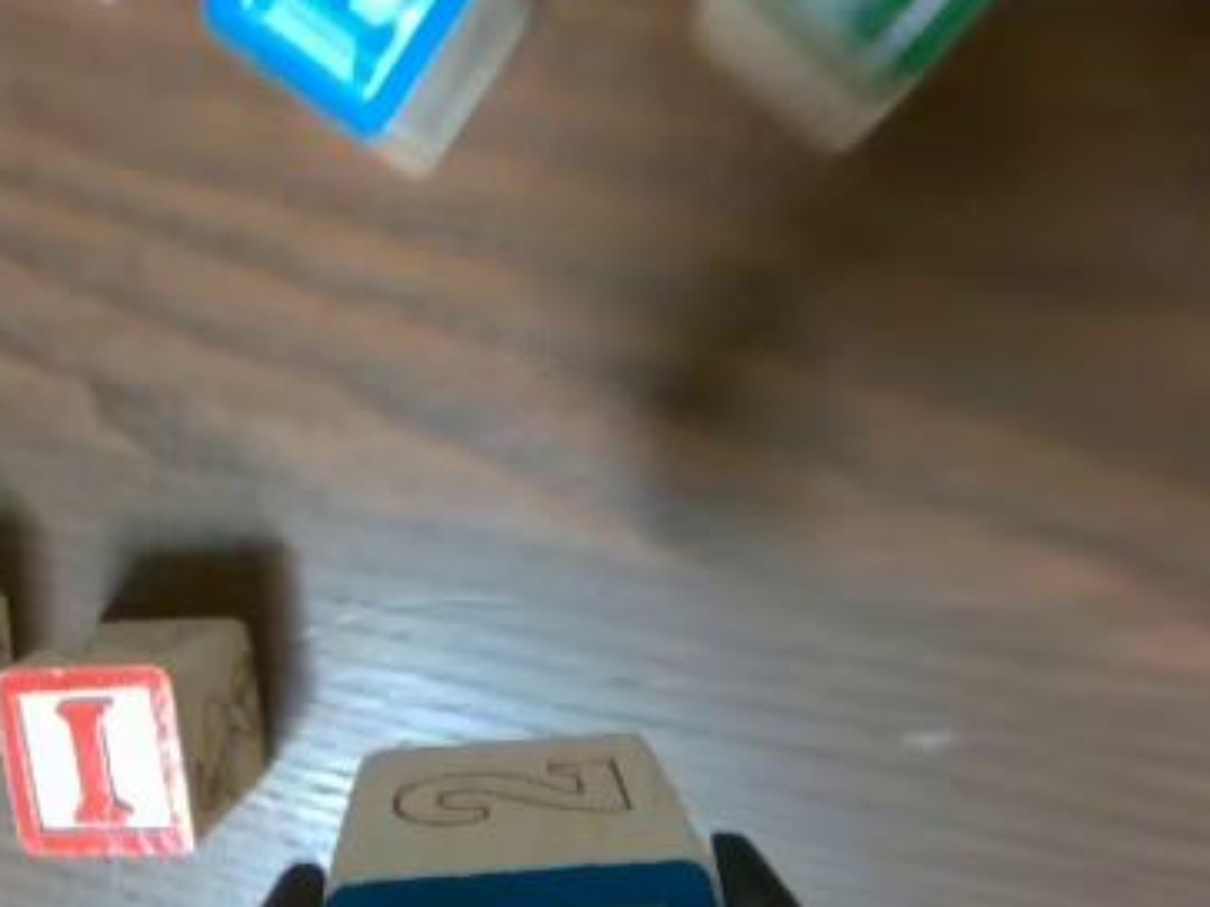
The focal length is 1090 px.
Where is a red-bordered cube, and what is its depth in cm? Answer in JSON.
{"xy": [131, 711], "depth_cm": 16.0}
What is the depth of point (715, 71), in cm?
15.8
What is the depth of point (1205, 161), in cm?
14.9
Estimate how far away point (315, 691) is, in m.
0.187
